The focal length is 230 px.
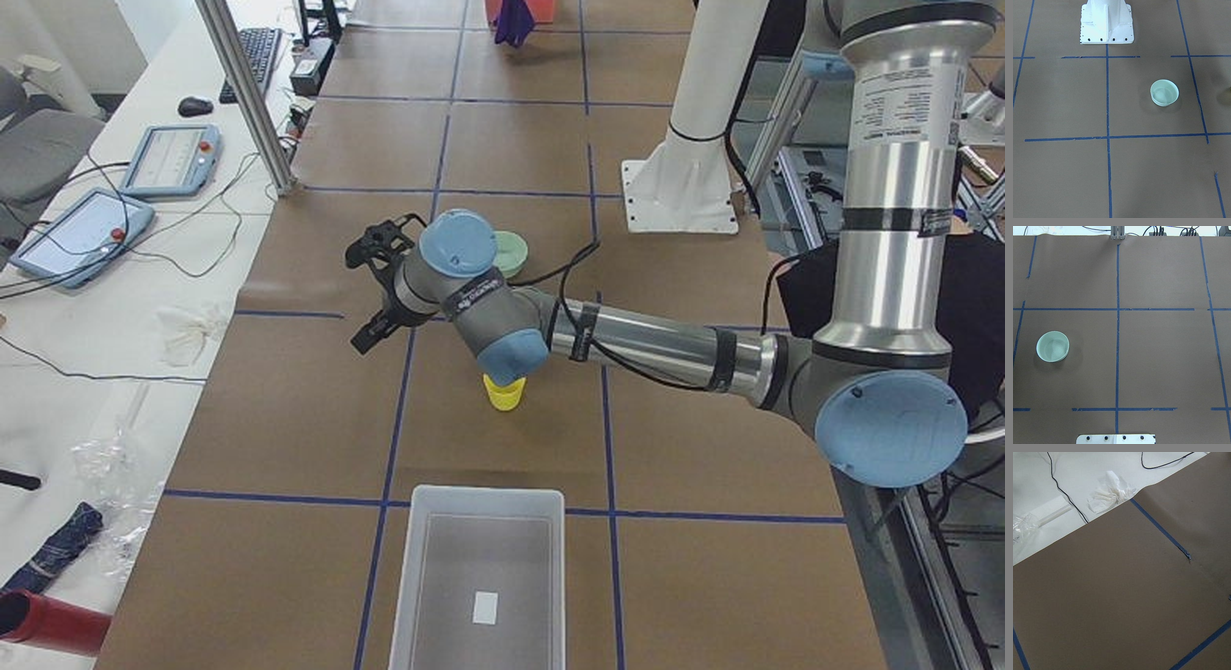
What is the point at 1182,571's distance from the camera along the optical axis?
0.494 m

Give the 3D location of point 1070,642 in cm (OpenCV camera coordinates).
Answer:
(-10.1, 16.0, 45.2)

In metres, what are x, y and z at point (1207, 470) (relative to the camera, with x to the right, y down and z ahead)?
(0.245, -0.260, 0.643)

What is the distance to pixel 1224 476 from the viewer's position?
62.1 centimetres

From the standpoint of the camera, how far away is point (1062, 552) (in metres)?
0.568

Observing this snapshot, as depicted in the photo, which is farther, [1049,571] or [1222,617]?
[1049,571]

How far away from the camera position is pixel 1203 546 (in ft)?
1.700

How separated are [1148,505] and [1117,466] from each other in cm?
35.7

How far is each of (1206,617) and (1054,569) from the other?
0.352 meters

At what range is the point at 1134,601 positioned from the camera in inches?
18.69

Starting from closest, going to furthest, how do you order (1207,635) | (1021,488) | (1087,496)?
(1207,635)
(1087,496)
(1021,488)

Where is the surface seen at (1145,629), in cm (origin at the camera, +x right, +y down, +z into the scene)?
(4.6, 13.4, 44.2)

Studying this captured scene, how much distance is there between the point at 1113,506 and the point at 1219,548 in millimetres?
389

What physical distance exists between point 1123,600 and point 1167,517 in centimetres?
24.3

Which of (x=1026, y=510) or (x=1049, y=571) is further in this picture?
(x=1026, y=510)

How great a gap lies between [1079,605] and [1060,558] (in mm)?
135

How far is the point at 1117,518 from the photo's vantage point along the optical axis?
600 mm

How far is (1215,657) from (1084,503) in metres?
0.619

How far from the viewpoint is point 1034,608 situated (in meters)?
0.501

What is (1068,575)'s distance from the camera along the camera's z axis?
0.532 metres

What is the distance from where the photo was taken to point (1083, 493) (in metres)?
0.823

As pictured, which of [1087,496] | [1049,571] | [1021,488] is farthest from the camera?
[1021,488]

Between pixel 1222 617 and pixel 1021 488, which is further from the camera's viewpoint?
pixel 1021 488
